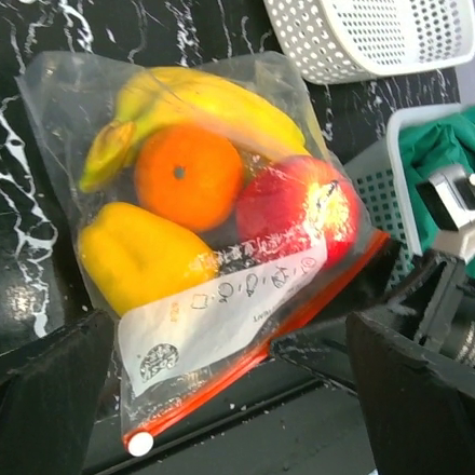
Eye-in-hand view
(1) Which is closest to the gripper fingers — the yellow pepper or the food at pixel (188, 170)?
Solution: The yellow pepper.
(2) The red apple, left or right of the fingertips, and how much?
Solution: 4 centimetres right.
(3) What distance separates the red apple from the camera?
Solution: 25 centimetres.
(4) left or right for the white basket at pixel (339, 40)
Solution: Right.
